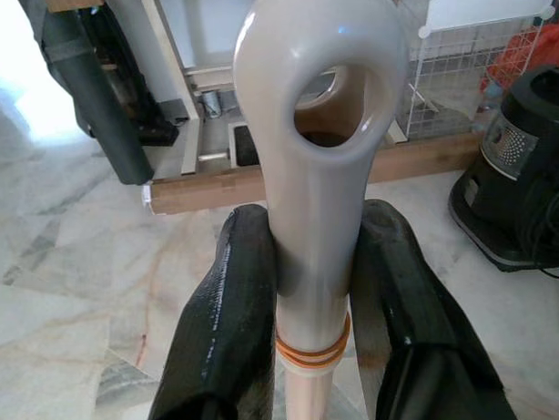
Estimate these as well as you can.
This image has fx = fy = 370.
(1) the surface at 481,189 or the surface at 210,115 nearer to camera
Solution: the surface at 481,189
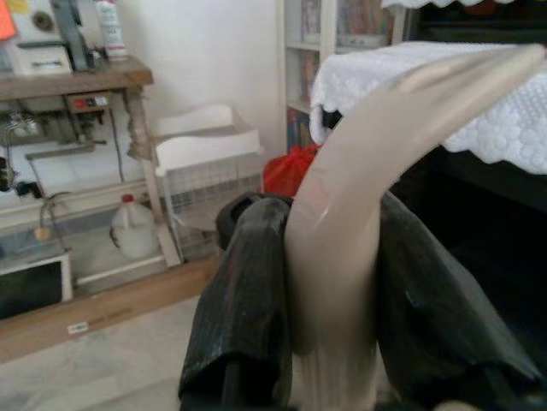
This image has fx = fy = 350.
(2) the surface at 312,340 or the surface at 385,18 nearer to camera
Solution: the surface at 312,340
